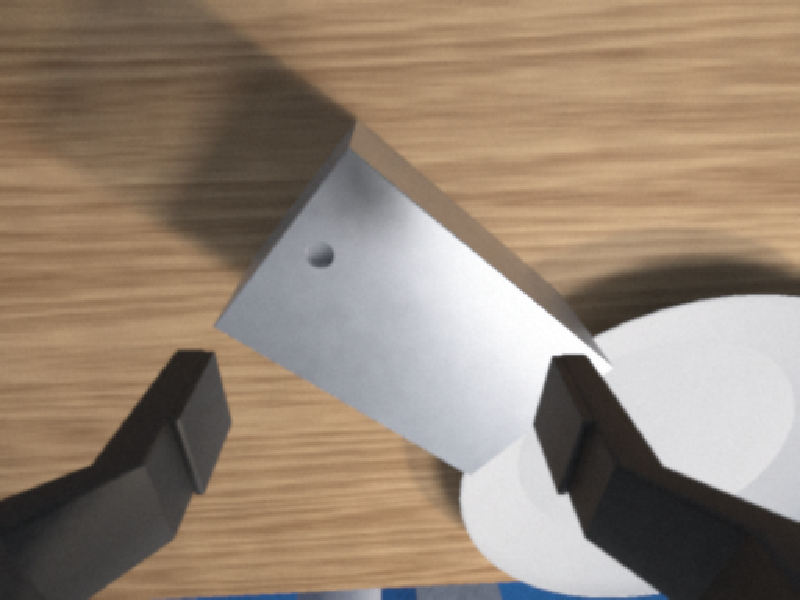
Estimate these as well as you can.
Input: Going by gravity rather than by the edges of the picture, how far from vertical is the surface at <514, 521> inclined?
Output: 63 deg
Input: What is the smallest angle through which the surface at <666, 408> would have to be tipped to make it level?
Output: 0 deg
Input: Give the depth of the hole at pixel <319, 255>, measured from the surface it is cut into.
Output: 0.6cm
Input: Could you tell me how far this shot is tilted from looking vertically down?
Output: 30 deg
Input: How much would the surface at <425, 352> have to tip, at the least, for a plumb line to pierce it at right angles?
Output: 0 deg
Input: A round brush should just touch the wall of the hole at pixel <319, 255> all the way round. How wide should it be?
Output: 1.0cm
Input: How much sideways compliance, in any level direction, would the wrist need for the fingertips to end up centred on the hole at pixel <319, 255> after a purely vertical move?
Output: 2.3cm
